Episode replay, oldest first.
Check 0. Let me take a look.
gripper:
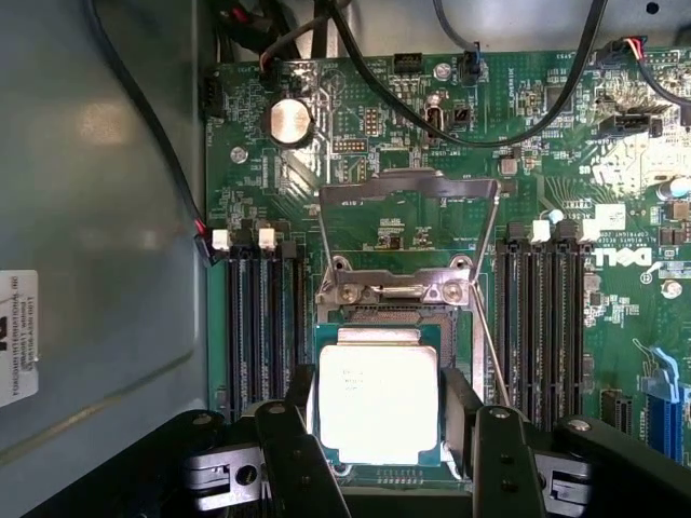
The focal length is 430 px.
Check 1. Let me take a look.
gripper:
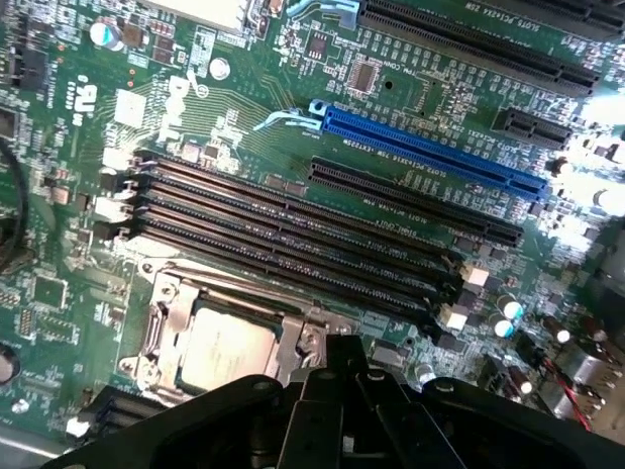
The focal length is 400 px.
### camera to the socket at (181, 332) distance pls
18.4 cm, roughly.

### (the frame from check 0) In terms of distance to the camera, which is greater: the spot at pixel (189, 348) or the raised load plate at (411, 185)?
The spot at pixel (189, 348), by depth.

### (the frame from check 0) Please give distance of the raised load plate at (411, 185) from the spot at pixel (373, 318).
Just about 7.3 cm.

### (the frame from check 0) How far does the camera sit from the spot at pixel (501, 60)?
Close to 19.2 cm.

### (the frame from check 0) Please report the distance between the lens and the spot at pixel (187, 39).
Its depth is about 18.7 cm.

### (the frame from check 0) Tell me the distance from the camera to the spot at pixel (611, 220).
It's 19.0 cm away.

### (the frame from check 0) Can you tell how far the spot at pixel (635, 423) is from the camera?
The camera is 19.1 cm from the spot at pixel (635, 423).

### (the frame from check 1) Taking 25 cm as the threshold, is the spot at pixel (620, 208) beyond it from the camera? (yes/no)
no

